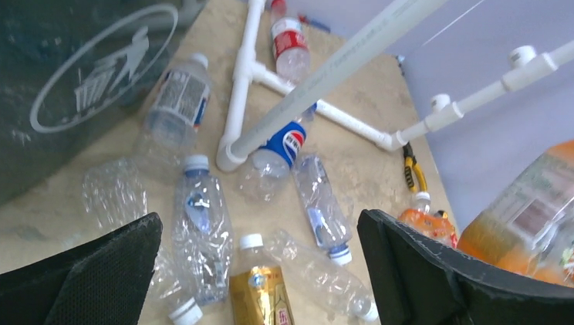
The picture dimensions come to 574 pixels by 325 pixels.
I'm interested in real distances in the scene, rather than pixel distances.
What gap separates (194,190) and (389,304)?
13.32 inches

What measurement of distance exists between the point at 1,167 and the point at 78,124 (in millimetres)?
66

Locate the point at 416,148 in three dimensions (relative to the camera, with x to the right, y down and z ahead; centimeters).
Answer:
(32.0, -3.4, 82.2)

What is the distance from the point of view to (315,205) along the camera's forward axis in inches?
20.58

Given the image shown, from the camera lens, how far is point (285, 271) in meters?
0.47

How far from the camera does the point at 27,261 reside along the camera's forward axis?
319 mm

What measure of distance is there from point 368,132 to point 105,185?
0.51m

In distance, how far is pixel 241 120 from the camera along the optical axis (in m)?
0.51

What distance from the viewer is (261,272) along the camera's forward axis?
390mm

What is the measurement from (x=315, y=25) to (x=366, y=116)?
0.25 m

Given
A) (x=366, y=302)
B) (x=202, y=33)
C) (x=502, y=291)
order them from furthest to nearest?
(x=202, y=33) > (x=366, y=302) > (x=502, y=291)

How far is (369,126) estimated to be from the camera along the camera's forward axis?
692 mm

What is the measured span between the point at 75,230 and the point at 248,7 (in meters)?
0.50

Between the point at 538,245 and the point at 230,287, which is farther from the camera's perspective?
the point at 230,287

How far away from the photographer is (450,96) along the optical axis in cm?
88.3

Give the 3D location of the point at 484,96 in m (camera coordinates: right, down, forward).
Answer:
(0.343, -0.114, 0.574)

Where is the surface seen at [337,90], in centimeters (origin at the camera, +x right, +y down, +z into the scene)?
(11.0, -15.7, 72.5)

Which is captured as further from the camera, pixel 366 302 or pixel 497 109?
pixel 497 109

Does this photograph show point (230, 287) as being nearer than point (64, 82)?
No

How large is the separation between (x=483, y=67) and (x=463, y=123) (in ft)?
0.47

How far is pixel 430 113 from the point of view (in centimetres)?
92.7

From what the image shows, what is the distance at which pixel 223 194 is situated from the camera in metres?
0.43

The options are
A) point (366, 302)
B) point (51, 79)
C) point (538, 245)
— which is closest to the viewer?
point (51, 79)
